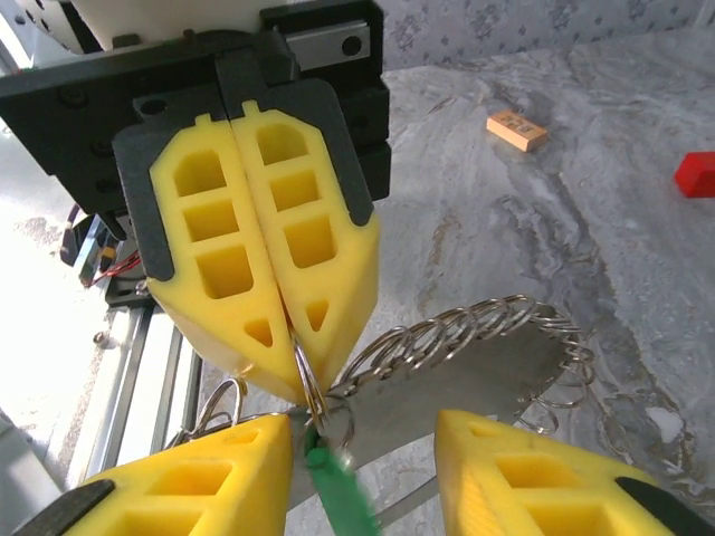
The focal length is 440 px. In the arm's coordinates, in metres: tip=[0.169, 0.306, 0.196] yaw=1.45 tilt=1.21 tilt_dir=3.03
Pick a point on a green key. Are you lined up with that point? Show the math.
Green key: at (339, 497)
Spot straight below the gripper: below the image
Offset right in the image ~ -0.007 m
Offset up in the image ~ -0.007 m (measured in the arm's xy plane; from this camera angle, the point appears above the landing spot)
Image right, in the arm's axes = (cos(yaw), sin(yaw)) = (cos(1.45), sin(1.45)) = (0.121, 0.993)
Image up, in the arm's axes = (-sin(yaw), cos(yaw)) = (-0.993, 0.121)
Move = offset right * image right + offset up * image up = -0.007 * (0.121, 0.993) + (-0.007) * (-0.993, 0.121) = (0.006, -0.008) m
New position = tip + move = (0.169, 0.306) + (0.006, -0.008) = (0.175, 0.298) m
Distance to move = sqrt(0.006**2 + (-0.008)**2) = 0.010 m
Lined up (within 0.02 m)? 0.010 < 0.02, so yes
